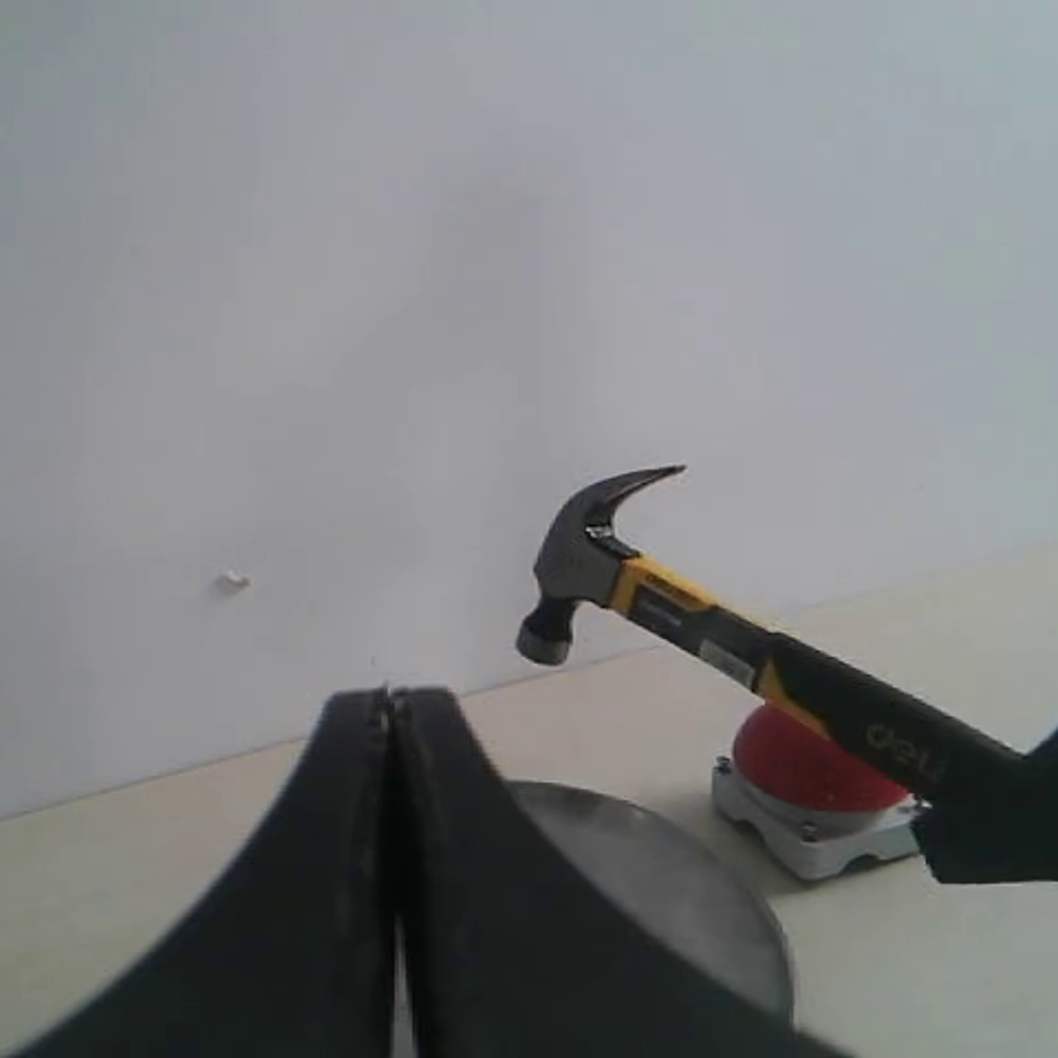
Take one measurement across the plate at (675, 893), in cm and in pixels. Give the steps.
Real size ≈ 16.6 cm
Opposite edges: (545, 783), (794, 983)
Size in pixels = √((794 - 545)² + (983 - 783)²) = 319 px
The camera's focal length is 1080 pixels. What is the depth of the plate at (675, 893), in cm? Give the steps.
Distance = focal length × real size / size in pixels = 1080 × 16.6 / 319 = 56.2 cm
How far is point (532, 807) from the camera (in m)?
0.61
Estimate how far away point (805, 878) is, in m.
0.55
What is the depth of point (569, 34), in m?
0.64
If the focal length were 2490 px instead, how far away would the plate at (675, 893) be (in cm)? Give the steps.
Distance = focal length × real size / size in pixels = 2490 × 16.6 / 319 = 129.6 cm
